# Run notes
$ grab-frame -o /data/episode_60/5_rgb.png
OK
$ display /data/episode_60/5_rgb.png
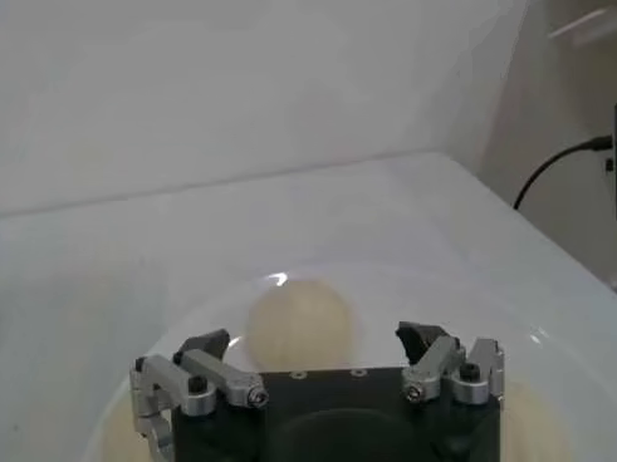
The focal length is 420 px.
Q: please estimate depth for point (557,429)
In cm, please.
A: 26.1 cm
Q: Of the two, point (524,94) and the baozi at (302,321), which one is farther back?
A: point (524,94)
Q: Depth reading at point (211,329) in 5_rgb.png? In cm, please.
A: 33.8 cm
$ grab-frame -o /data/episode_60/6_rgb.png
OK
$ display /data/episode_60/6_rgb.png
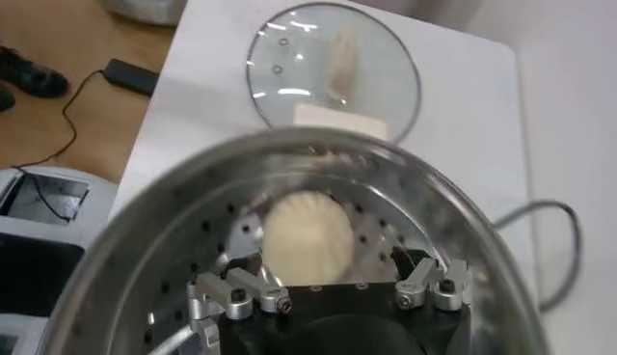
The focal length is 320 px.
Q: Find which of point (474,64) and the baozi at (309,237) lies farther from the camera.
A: point (474,64)
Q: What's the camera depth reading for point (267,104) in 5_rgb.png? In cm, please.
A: 55.9 cm
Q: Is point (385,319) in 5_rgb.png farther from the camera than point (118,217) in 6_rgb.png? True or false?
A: true
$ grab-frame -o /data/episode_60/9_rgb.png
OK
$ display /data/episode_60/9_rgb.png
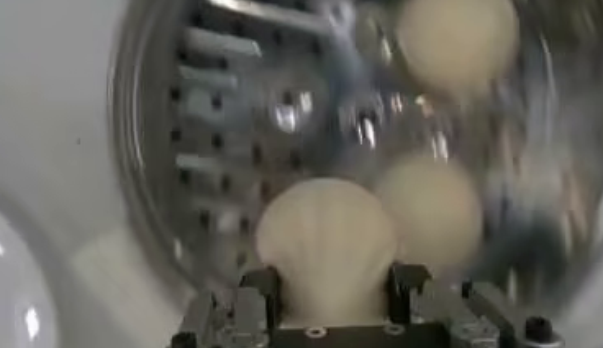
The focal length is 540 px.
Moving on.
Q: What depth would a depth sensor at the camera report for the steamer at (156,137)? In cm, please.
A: 31.6 cm
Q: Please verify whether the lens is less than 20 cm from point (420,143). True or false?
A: false
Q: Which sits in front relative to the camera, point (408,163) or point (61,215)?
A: point (408,163)
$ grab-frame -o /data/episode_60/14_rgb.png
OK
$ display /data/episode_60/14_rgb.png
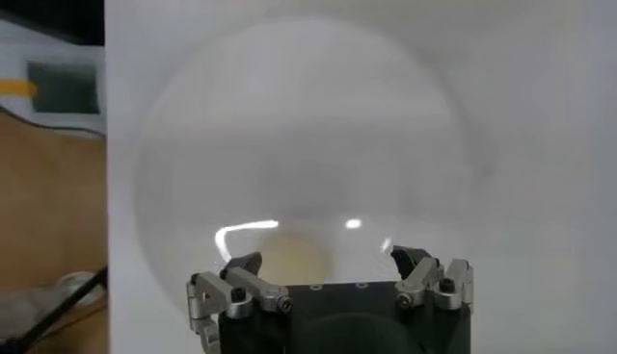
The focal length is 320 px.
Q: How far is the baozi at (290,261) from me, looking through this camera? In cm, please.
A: 31.8 cm
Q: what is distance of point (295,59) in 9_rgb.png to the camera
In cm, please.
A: 33.1 cm
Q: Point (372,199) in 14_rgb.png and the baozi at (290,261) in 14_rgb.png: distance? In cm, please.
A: 10.3 cm
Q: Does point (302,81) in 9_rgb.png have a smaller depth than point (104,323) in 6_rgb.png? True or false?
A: false
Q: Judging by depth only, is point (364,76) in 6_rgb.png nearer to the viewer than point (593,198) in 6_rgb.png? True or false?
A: false
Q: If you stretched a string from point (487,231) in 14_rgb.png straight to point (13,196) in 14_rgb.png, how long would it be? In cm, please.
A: 135.6 cm
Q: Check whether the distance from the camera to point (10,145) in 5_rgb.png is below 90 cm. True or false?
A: true
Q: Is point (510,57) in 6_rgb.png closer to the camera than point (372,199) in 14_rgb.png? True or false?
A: false
